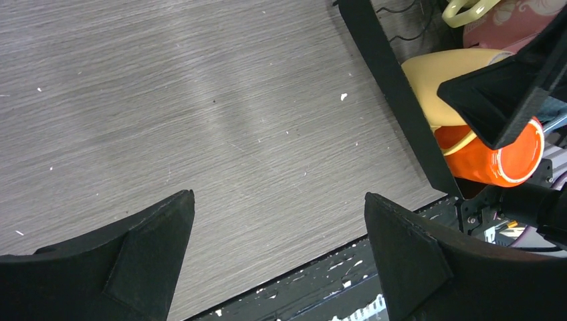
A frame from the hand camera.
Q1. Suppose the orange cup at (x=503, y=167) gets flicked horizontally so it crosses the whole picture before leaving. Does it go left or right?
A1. left

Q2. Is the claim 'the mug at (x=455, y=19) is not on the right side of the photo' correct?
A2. no

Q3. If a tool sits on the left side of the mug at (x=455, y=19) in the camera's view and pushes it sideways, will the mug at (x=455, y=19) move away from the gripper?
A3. yes

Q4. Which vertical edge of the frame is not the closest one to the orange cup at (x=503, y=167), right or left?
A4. left

